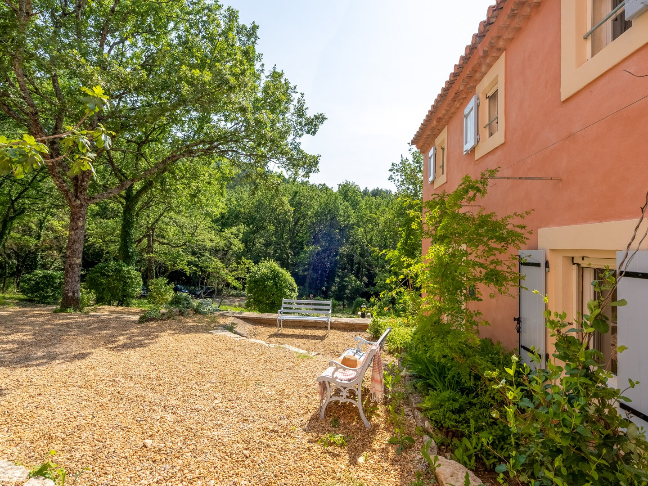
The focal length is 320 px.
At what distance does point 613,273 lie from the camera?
271cm

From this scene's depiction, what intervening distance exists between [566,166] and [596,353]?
2268 mm

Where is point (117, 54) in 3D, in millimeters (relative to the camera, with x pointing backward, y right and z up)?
(-10047, -6489, 5924)

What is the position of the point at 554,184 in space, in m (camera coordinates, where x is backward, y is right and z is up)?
(-3.35, 2.42, 0.62)

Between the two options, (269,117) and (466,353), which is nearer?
(466,353)

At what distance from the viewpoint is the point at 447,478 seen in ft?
8.13

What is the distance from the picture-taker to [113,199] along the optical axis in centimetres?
1280

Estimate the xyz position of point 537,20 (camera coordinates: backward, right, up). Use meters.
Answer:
(-3.83, 2.55, 2.66)

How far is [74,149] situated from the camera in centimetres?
704

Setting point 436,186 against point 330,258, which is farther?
point 330,258

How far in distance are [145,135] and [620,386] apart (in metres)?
13.1

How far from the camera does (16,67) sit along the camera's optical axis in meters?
7.29

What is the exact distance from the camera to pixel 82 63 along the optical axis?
7090 millimetres

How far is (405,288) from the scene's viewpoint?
4.66 metres

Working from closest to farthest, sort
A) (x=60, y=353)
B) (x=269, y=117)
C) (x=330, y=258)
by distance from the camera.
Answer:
1. (x=60, y=353)
2. (x=269, y=117)
3. (x=330, y=258)

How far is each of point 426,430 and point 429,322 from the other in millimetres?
1102

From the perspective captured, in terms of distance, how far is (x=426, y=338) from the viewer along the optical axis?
3.66 meters

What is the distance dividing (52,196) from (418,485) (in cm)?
1802

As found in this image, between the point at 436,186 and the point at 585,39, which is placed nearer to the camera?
the point at 585,39

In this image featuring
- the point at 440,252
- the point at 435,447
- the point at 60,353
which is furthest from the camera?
the point at 60,353

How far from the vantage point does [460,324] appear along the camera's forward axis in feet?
11.5

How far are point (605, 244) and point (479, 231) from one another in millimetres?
1177

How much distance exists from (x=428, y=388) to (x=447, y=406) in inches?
26.6
